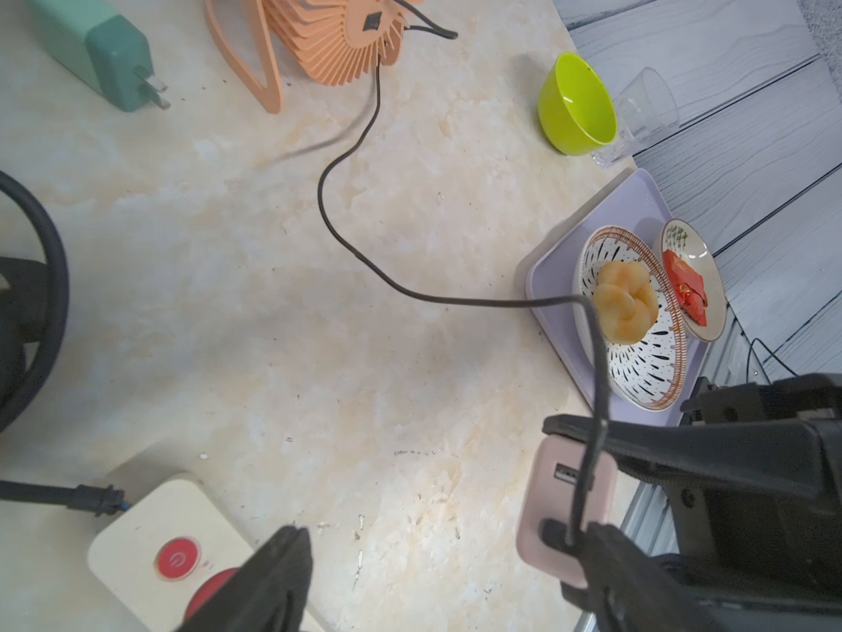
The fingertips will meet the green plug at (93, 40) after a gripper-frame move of 16.9 cm left, 12.9 cm up and 15.6 cm forward.
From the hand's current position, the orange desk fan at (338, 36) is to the left.
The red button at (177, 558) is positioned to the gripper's left.
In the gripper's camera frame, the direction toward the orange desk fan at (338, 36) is up.
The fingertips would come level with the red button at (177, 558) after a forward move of 3.9 cm.
